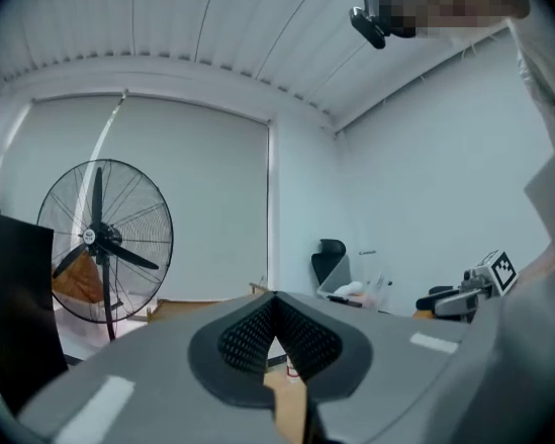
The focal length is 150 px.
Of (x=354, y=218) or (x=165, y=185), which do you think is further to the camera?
(x=354, y=218)

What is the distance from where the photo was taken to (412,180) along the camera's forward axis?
51.12 inches

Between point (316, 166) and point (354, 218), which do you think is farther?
point (354, 218)

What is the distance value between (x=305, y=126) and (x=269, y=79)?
0.72 metres

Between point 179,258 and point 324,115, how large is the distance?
7.639 ft

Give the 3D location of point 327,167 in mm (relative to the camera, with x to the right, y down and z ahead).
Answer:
(589, -644, 1697)

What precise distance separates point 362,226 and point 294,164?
1.15 meters

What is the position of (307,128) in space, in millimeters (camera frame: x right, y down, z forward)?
(372, -1121, 1645)

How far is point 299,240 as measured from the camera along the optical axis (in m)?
1.36

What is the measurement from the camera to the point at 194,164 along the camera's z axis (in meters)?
1.17

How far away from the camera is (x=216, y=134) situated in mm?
1293

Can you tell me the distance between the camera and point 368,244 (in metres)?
1.69

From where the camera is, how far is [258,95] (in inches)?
53.58

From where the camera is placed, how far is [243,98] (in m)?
1.36

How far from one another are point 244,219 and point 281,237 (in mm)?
367

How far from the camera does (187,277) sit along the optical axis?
3.421 ft

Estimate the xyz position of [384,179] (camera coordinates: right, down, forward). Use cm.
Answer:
(129.9, -50.4, 159.4)

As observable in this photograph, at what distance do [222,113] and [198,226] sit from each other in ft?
3.94

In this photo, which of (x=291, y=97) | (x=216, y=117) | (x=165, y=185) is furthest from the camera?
(x=291, y=97)

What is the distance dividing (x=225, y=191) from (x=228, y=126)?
71.6 centimetres

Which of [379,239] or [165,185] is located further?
[379,239]

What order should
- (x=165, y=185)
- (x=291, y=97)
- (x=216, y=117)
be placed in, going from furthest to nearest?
(x=291, y=97) > (x=216, y=117) > (x=165, y=185)

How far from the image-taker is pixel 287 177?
1.49 metres
